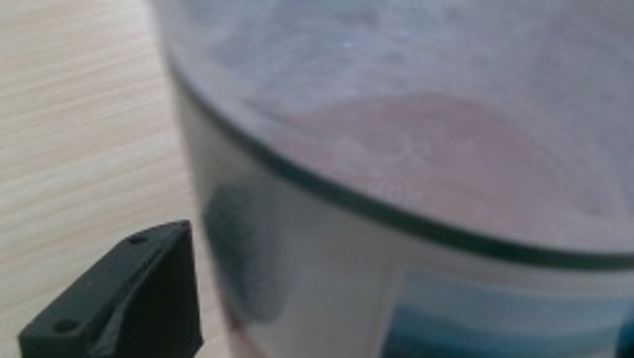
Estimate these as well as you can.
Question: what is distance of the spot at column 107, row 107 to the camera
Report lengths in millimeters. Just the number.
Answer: 225

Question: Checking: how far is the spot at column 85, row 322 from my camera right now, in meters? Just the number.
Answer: 0.067

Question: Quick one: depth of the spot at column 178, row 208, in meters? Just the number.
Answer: 0.193

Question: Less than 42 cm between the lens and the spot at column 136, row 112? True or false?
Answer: True

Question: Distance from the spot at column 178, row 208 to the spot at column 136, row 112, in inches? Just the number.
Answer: 2.2

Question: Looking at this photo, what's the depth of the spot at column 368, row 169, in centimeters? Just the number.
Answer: 11.2

